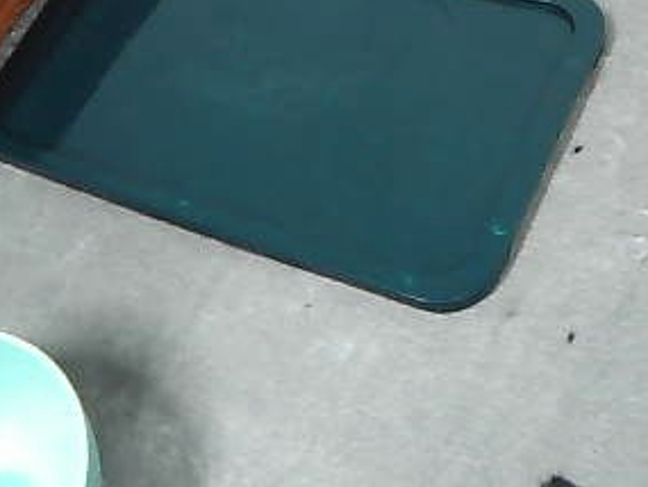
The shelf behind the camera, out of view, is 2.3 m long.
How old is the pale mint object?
I can't tell its age from a photo.
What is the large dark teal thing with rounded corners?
It looks like a shallow tray.
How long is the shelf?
The shelf is 2.3 m long.
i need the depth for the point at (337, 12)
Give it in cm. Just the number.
48.6
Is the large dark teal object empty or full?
Empty, as far as visible
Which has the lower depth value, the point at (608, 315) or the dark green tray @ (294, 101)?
point at (608, 315)
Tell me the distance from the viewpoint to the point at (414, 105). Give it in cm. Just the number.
45.1
